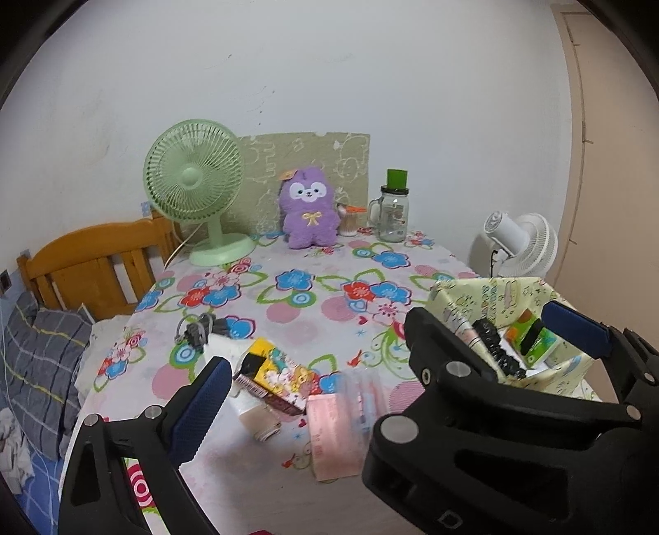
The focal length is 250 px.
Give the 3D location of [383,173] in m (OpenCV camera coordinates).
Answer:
(0.151, -0.336, 0.683)

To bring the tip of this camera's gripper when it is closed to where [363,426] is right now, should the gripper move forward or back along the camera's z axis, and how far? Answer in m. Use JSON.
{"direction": "forward", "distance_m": 0.074}

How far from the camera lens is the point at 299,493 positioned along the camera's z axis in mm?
162

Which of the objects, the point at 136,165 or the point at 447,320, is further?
the point at 136,165

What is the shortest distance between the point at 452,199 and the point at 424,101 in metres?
0.346

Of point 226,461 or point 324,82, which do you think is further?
point 324,82

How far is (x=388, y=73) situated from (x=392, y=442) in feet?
2.678

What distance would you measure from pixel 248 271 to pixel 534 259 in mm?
823

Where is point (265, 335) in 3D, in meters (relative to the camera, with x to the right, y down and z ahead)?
(-0.093, 0.066, 0.339)

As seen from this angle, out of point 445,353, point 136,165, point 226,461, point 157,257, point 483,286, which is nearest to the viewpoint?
point 445,353

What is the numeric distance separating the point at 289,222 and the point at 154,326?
0.380 meters

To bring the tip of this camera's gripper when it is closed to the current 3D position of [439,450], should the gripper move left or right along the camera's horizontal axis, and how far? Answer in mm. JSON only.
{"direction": "right", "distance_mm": 21}

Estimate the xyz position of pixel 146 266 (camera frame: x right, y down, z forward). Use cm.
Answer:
(-58.2, -6.8, 63.7)

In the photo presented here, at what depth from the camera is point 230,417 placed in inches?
8.84

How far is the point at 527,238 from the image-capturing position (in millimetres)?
659

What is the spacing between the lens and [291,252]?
581 millimetres

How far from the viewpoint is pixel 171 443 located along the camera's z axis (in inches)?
2.27

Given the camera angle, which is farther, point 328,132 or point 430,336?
point 328,132

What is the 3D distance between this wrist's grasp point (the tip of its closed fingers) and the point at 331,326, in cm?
22.7

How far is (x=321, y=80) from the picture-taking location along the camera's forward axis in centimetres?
51.2

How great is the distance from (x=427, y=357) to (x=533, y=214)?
952 millimetres

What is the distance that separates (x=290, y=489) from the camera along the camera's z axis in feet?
0.540

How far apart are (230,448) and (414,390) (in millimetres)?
205

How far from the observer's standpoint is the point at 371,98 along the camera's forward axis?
1.835 feet

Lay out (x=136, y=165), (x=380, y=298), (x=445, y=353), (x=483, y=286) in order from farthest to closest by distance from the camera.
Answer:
(x=136, y=165) → (x=380, y=298) → (x=483, y=286) → (x=445, y=353)

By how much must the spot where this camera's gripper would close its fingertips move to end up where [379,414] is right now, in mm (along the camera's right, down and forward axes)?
(44, 84, 84)

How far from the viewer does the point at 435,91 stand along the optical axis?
561mm
